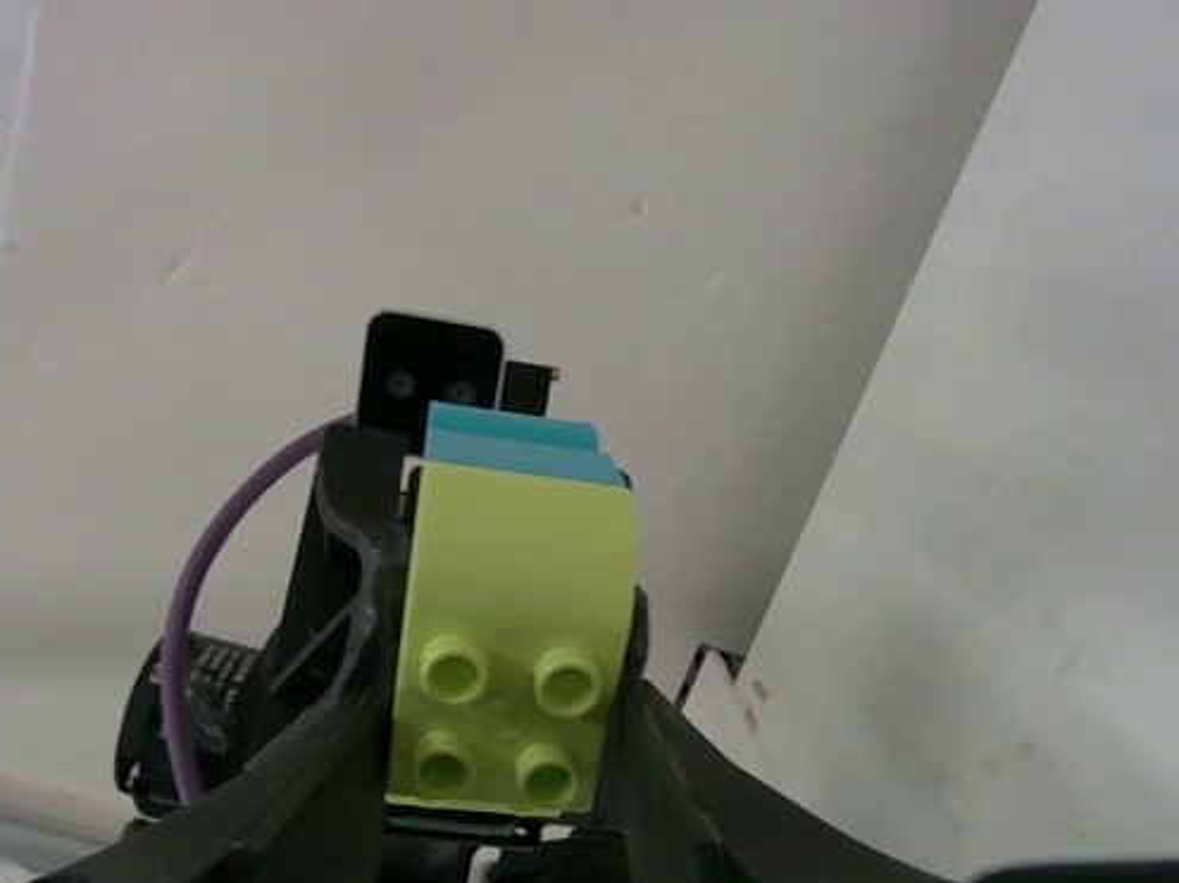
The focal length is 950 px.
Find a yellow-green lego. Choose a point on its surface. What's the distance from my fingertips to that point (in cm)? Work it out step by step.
Where the fingertips would meet: pixel (505, 700), depth ≈ 14.9 cm
Yellow-green lego: pixel (525, 560), depth ≈ 13.3 cm
Ahead = object depth - fingertip depth = 13.3 - 14.9 = -1.6 cm
Right of the fingertips ≈ 0.3 cm
Down from the fingertips ≈ -2.2 cm
Distance = √(ahead² + right² + down²) = √((-1.6)² + 0.3² + (-2.2)²) = 2.7 cm
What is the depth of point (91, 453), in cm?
64.3
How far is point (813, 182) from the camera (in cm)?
60.5
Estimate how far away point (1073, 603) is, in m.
0.343
